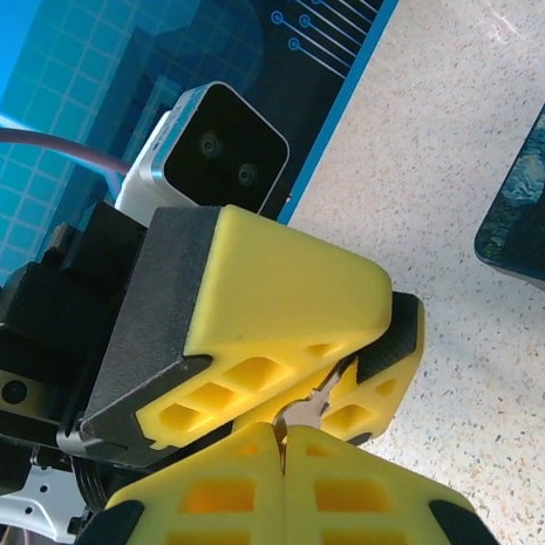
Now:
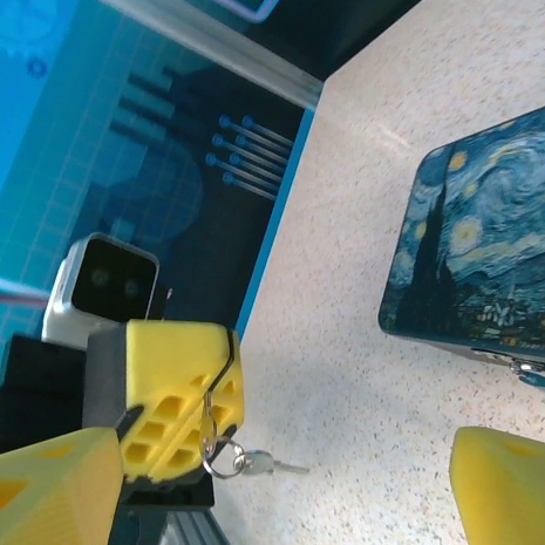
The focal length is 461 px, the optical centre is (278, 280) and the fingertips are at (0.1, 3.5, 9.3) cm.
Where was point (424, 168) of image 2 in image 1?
out of view
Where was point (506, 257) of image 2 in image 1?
out of view
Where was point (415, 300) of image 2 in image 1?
[541, 225]
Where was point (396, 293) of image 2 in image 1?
[510, 211]
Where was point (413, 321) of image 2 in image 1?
[531, 254]
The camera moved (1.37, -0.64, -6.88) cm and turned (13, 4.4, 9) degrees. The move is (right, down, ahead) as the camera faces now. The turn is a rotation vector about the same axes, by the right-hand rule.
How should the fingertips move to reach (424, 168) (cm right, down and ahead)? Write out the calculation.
Same point in image 1: out of view, so can't triangulate
Depth ≈ 31.0 cm
Right of the camera = (x - centre x) · depth / focal length = (424 - 278) · 31.0 / 461 = 9.8 cm
Down from the camera = (y - centre y) · depth / focal length = (168 - 280) · 31.0 / 461 = -7.5 cm
Offset = (right, down, depth) - fingertips = (9.8, -7.5, 31.0) - (0.1, 3.5, 9.3) = (9.7, -11.0, 21.7) cm
If I closed now, would that point be between the fingertips? no
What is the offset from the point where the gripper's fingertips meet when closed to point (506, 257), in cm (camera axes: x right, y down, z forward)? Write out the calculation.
Same point in image 1: out of view, so can't triangulate
Depth ≈ 22.3 cm
Right of the camera ≈ 11.2 cm
Down from the camera ≈ -1.1 cm
Offset = (right, down, depth) - fingertips = (11.2, -1.1, 22.3) - (0.1, 3.5, 9.3) = (11.1, -4.6, 13.0) cm
If I closed now, would that point be between the fingertips? no
